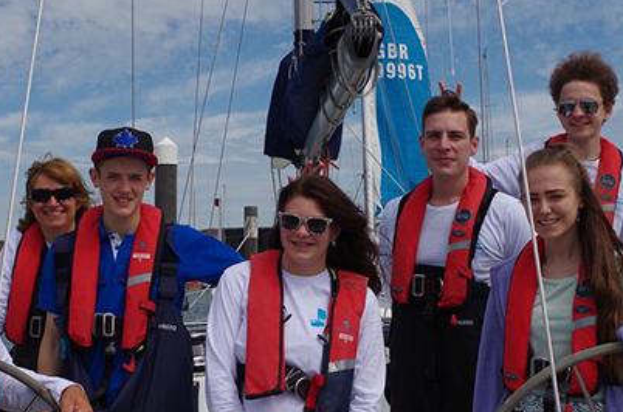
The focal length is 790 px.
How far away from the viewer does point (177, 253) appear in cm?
268

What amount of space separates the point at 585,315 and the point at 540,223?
264mm

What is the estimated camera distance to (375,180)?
12767mm

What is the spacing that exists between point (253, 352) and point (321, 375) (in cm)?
20

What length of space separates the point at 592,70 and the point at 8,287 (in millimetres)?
2326

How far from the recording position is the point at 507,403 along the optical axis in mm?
2002

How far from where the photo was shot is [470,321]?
2696 millimetres

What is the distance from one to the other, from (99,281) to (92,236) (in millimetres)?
163

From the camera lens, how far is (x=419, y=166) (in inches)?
505

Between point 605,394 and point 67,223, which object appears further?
point 67,223

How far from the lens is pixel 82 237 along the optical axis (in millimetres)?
2591

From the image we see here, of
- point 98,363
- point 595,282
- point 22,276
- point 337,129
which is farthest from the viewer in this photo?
point 337,129

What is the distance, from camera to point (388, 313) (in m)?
6.64

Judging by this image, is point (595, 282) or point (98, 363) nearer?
point (595, 282)

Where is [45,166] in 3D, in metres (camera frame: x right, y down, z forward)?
(-1.07, -0.16, 3.08)

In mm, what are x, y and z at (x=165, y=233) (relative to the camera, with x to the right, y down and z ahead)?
(-504, 94, 2676)

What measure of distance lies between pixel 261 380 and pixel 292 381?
91 millimetres

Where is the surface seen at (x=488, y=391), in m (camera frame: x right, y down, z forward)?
(0.49, 0.52, 2.26)

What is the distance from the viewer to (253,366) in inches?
87.9

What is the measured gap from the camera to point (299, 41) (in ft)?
18.4

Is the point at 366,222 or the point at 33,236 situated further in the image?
the point at 33,236

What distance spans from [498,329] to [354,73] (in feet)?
7.96

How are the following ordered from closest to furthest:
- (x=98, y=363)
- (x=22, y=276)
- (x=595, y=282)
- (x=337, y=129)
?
(x=595, y=282) < (x=98, y=363) < (x=22, y=276) < (x=337, y=129)
